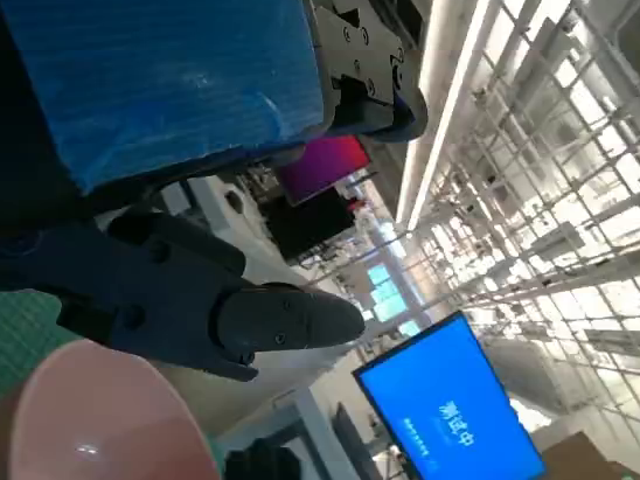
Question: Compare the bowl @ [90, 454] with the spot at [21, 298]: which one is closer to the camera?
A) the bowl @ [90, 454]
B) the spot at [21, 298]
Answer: A

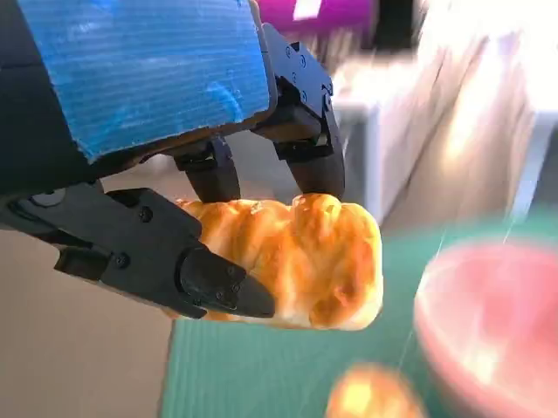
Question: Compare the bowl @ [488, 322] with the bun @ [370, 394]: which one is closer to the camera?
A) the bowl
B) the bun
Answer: B

